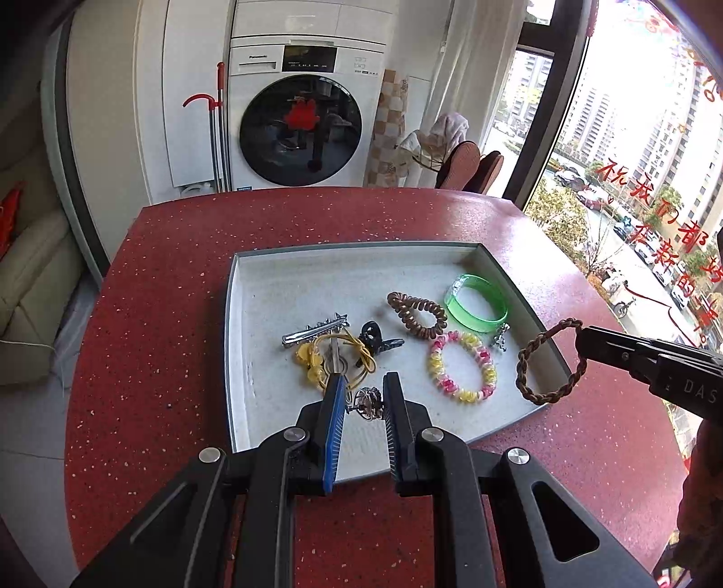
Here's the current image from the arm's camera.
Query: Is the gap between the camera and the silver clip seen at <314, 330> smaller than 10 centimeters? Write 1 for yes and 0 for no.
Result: 0
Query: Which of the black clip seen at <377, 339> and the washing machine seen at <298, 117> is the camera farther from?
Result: washing machine
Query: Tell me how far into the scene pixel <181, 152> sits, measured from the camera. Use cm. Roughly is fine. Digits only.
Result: 80
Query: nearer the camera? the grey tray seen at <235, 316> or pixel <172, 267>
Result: grey tray seen at <235, 316>
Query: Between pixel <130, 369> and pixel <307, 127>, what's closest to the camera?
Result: pixel <130, 369>
